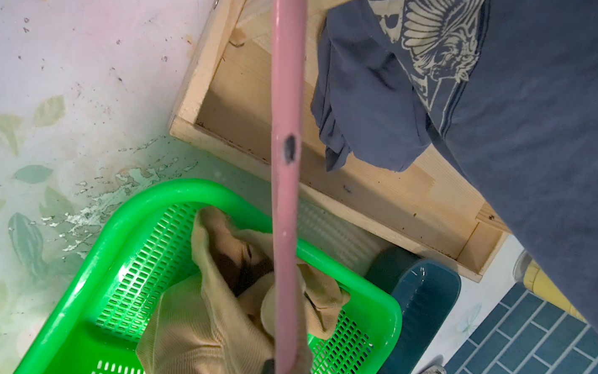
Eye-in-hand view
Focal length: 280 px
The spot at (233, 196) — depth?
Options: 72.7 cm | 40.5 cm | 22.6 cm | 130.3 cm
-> 22.6 cm
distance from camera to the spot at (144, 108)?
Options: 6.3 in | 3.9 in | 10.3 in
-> 10.3 in
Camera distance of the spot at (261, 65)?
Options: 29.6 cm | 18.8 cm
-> 29.6 cm
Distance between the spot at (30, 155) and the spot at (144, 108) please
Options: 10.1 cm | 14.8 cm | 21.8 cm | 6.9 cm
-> 10.1 cm
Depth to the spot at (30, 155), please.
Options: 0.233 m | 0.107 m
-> 0.233 m
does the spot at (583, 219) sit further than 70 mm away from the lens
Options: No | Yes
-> Yes
